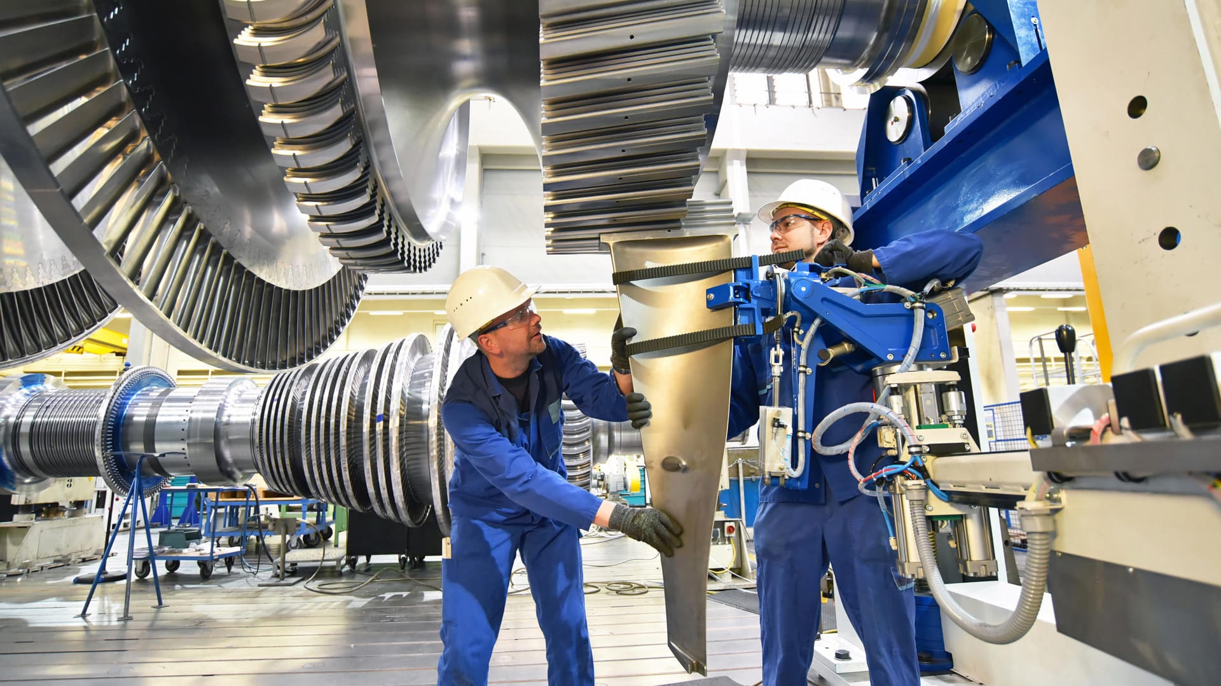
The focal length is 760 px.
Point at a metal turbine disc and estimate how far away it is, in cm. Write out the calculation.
Location: (439, 433)
Edge pixels: (441, 533), (446, 326)
Size in pixels = sqrt((446 - 441)^2 + (533 - 326)^2) = 207 px
True size: about 103.8 cm
Distance from the camera = focal length * true size / size in pixels = 760 * 103.8 / 207 = 381.1 cm
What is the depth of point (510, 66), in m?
2.108
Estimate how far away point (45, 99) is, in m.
1.563
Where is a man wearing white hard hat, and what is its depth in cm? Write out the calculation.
Location: (832, 480)
Edge pixels: (802, 685), (842, 194)
Size in pixels = sqrt((842 - 802)^2 + (685 - 194)^2) = 493 px
True size: about 130.0 cm
Distance from the camera = focal length * true size / size in pixels = 760 * 130.0 / 493 = 200.4 cm
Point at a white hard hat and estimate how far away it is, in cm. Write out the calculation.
Location: (816, 203)
Edge pixels: (780, 194), (851, 215)
Size in pixels = sqrt((851 - 780)^2 + (215 - 194)^2) = 74 px
True size: about 22.9 cm
Distance from the camera = focal length * true size / size in pixels = 760 * 22.9 / 74 = 235.2 cm
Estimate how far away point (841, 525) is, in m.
1.964
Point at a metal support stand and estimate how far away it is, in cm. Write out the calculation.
Location: (131, 547)
Edge pixels: (119, 619), (145, 456)
Size in pixels = sqrt((145 - 119)^2 + (619 - 456)^2) = 165 px
True size: about 95.5 cm
Distance from the camera = focal length * true size / size in pixels = 760 * 95.5 / 165 = 439.9 cm
